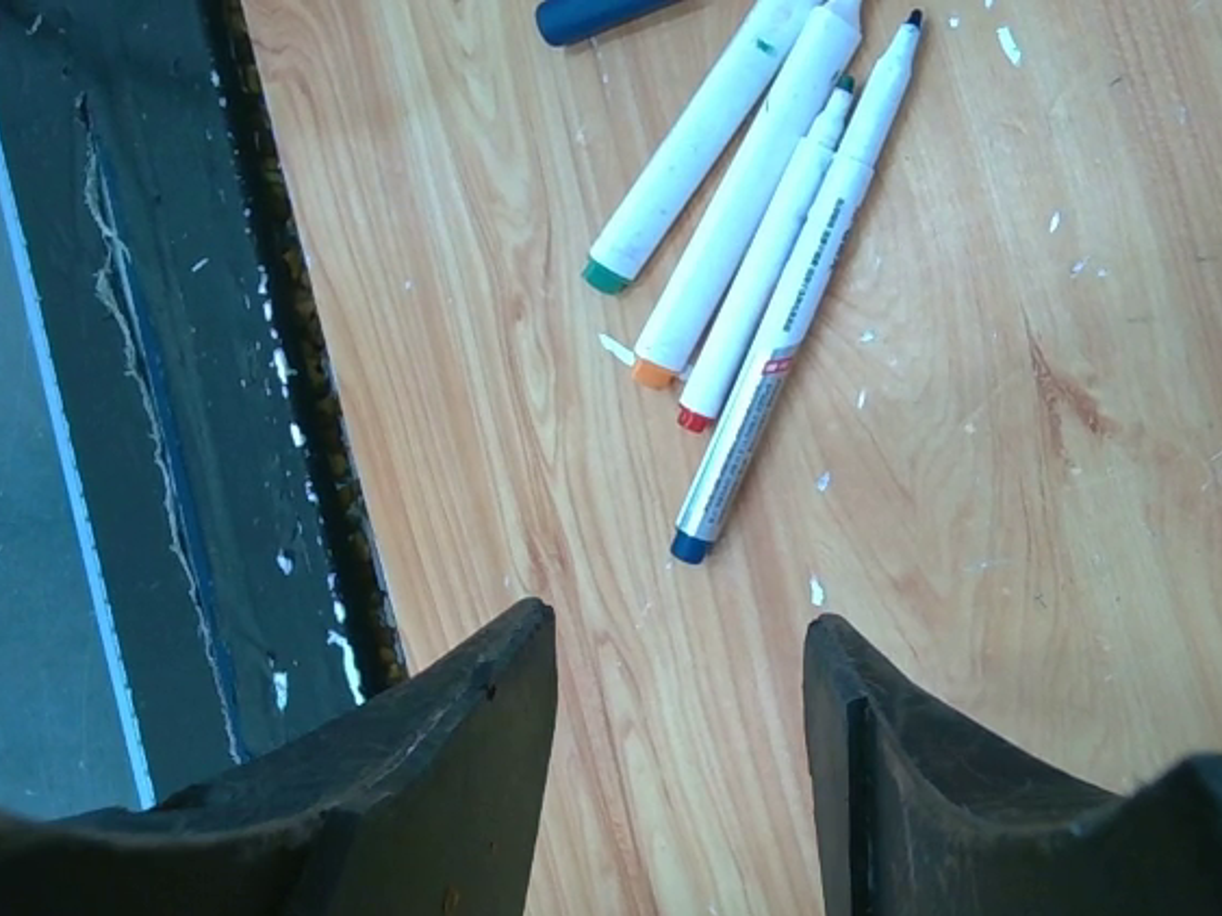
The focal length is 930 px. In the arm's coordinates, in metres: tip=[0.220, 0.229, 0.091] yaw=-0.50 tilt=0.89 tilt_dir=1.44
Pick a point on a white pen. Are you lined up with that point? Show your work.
White pen: pixel (854, 168)
Going straight down, the gripper lands at: (828, 569)
Gap right in the image ≈ 0.010 m
Gap up in the image ≈ 0.089 m
Image right, in the arm's axes = (cos(yaw), sin(yaw)) = (cos(-0.50), sin(-0.50)) = (0.878, -0.479)
Image up, in the arm's axes = (-sin(yaw), cos(yaw)) = (0.479, 0.878)
Move = gap right · image right + gap up · image up = 0.010 · (0.878, -0.479) + 0.089 · (0.479, 0.878) = (0.051, 0.073) m
New position = tip + move = (0.220, 0.229) + (0.051, 0.073) = (0.271, 0.302) m
Length of the move = √(0.051² + 0.073²) = 0.089 m
Lined up (within 0.02 m)? 0.089 ≥ 0.02, so no
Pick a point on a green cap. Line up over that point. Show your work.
Green cap: pixel (597, 276)
Going straight down, the gripper lands at: (828, 569)
Gap right in the image ≈ -0.056 m
Gap up in the image ≈ 0.071 m
Image right, in the arm's axes = (cos(yaw), sin(yaw)) = (cos(-0.50), sin(-0.50)) = (0.878, -0.479)
Image up, in the arm's axes = (-sin(yaw), cos(yaw)) = (0.479, 0.878)
Move = gap right · image right + gap up · image up = -0.056 · (0.878, -0.479) + 0.071 · (0.479, 0.878) = (-0.015, 0.089) m
New position = tip + move = (0.220, 0.229) + (-0.015, 0.089) = (0.205, 0.318) m
Length of the move = √((-0.015)² + 0.089²) = 0.090 m
Lined up before the move (within 0.02 m)? 0.090 ≥ 0.02, so no
